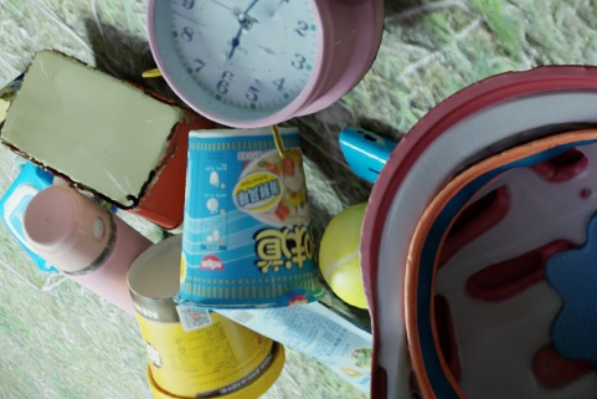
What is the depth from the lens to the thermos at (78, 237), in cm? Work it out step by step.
Edge pixels: (21, 216), (128, 288)
Real span across the view ≈ 10.9 cm
Span in pixels = √((128 - 21)² + (288 - 216)²) = 129 px
Focal length ≈ 1140 px
Distance from the camera = focal length · real span / span in pixels = 1140 · 10.9 / 129 = 96.3 cm
